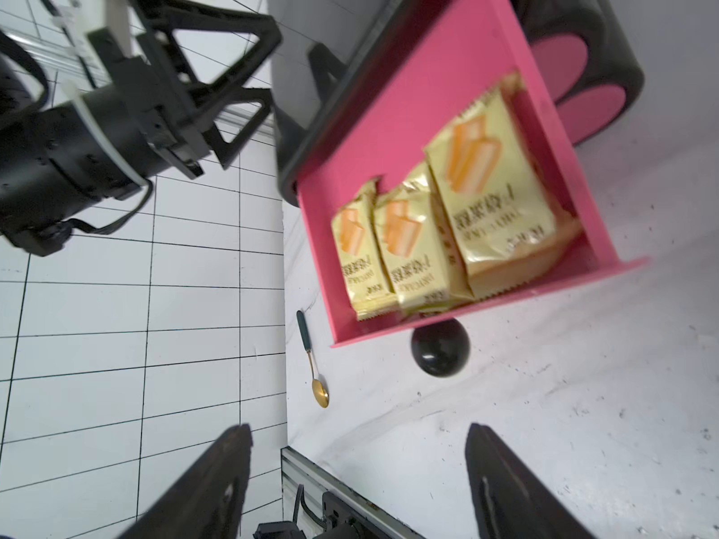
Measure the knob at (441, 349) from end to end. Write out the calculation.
Actual size ≈ 3.0 cm
Edges: (413, 357), (470, 342)
Size in the image = √((470 - 413)² + (357 - 342)²) = 59 px
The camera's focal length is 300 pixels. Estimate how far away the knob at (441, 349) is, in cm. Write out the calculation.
Distance = focal length · actual size / size in the image = 300 · 3.0 / 59 = 15.3 cm
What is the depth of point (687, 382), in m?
0.173
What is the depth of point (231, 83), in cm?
19.8
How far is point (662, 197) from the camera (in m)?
0.186
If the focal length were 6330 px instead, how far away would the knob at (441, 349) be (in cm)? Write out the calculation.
Distance = focal length · actual size / size in the image = 6330 · 3.0 / 59 = 321.9 cm
